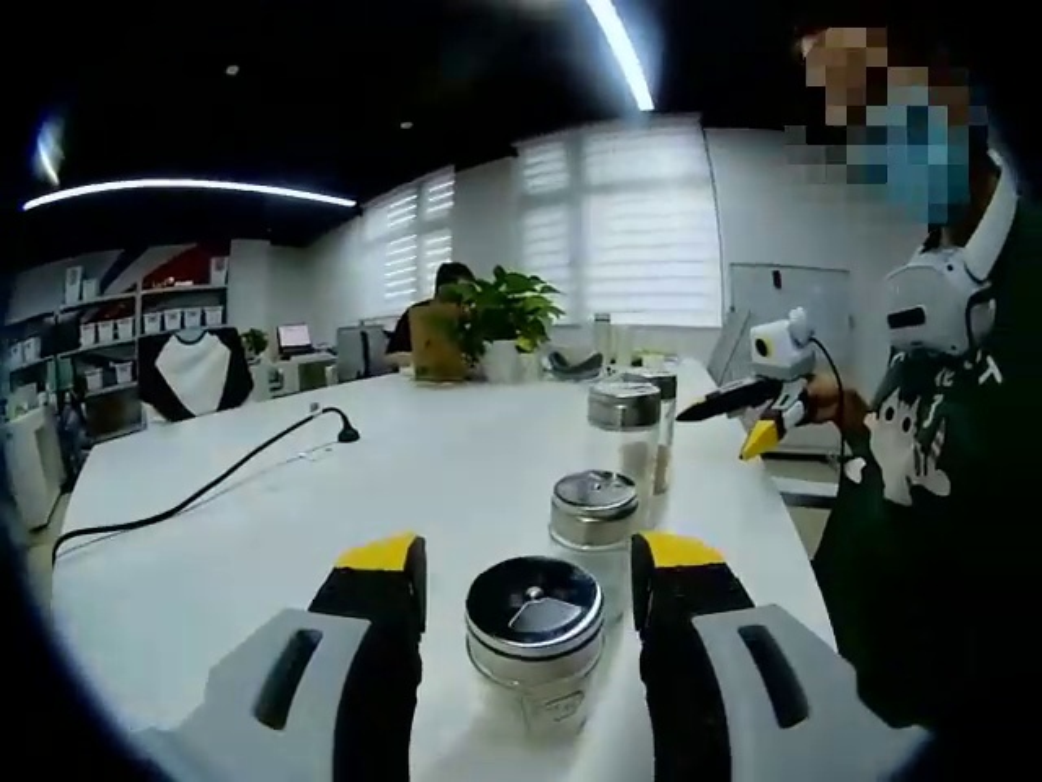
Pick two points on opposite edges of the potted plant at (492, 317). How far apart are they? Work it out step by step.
Physical size: about 30.7 cm
Edges: (464, 354), (525, 276)
Apparent size = sqrt((525 - 464)^2 + (354 - 276)^2) = 99 px
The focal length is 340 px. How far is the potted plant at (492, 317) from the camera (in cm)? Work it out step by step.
Depth = focal length * physical size / apparent size = 340 * 30.7 / 99 = 105.4 cm
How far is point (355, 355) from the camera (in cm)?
229.7
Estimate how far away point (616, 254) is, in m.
2.37
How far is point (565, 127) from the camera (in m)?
2.31
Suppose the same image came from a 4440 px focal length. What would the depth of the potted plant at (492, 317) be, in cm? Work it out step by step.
Depth = focal length * physical size / apparent size = 4440 * 30.7 / 99 = 1376.8 cm
